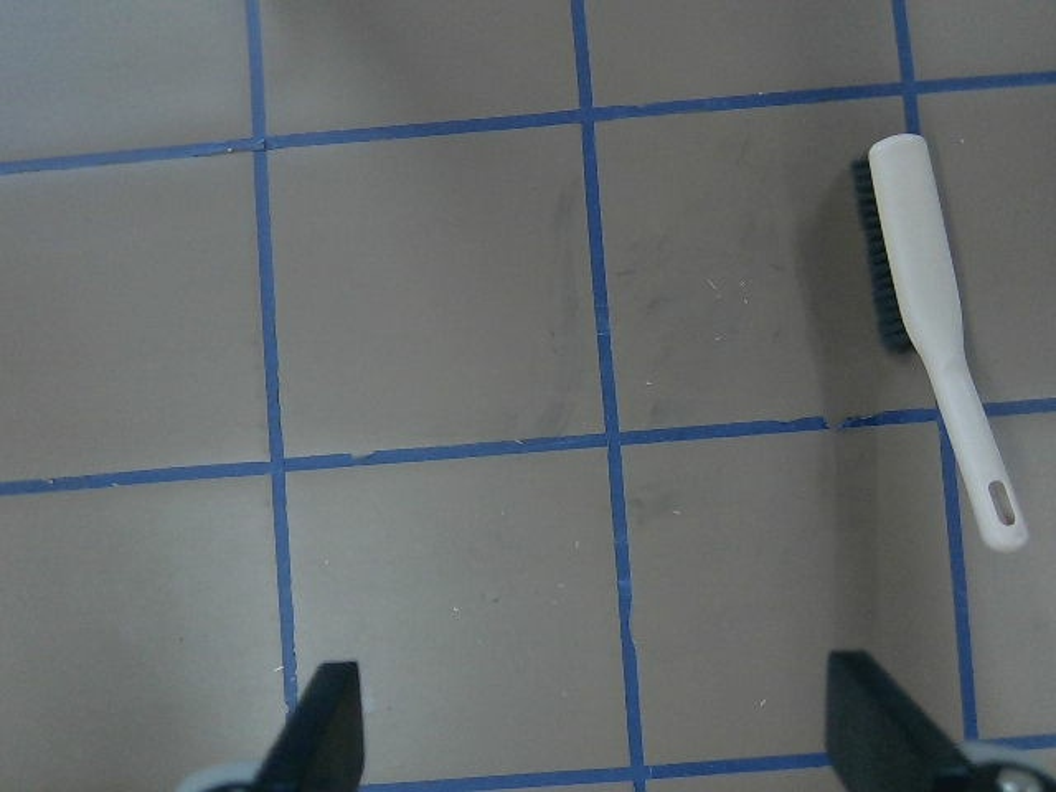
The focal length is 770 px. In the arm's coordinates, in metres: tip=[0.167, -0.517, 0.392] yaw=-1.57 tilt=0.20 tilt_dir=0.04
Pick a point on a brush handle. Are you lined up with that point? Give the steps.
Brush handle: at (995, 504)
Where the gripper would land: (560, 531)
Offset right in the image ≈ 0.262 m
Offset up in the image ≈ 0.017 m
Image right, in the arm's axes = (cos(yaw), sin(yaw)) = (cos(-1.57), sin(-1.57)) = (0.001, -1.000)
Image up, in the arm's axes = (-sin(yaw), cos(yaw)) = (1.000, 0.001)
Move = offset right * image right + offset up * image up = 0.262 * (0.001, -1.000) + 0.017 * (1.000, 0.001) = (0.017, -0.262) m
New position = tip + move = (0.167, -0.517) + (0.017, -0.262) = (0.184, -0.779) m
Distance to move = sqrt(0.017^2 + (-0.262)^2) = 0.263 m
Lined up (within 0.02 m)? 0.263 >= 0.02, so no
